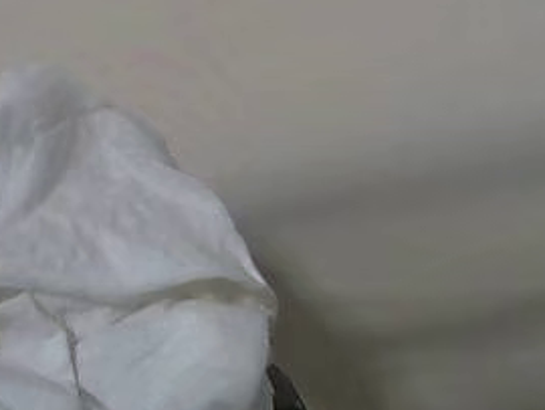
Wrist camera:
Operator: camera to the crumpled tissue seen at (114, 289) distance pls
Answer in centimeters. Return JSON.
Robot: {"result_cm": 7.9}
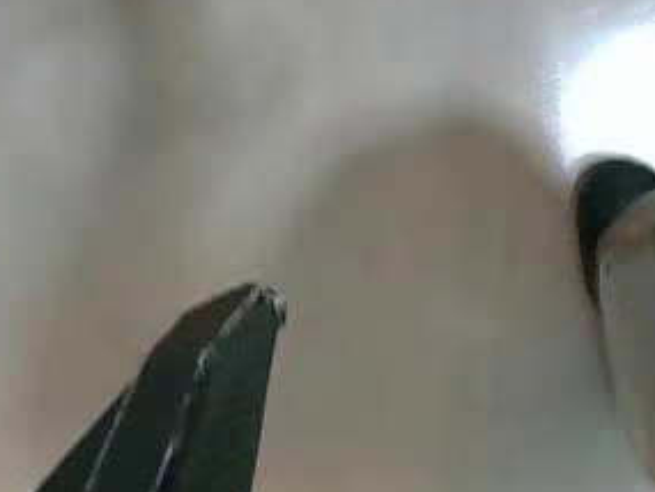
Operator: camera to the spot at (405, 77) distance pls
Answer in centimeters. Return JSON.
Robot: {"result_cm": 59.3}
